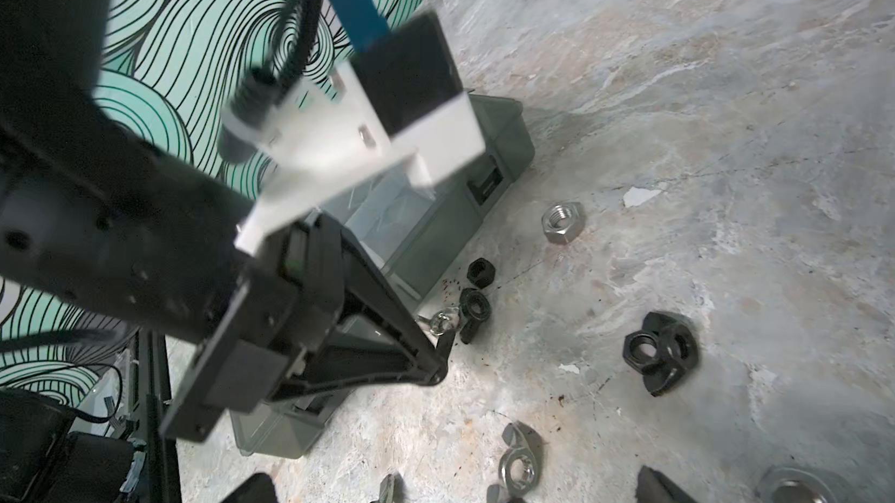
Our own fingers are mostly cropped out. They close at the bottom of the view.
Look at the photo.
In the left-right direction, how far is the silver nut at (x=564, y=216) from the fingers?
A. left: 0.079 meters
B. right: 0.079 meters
B
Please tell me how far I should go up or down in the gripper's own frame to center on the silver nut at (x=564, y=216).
Up: 0.015 meters
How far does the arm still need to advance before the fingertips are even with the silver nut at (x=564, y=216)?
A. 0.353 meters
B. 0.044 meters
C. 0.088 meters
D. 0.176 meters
D
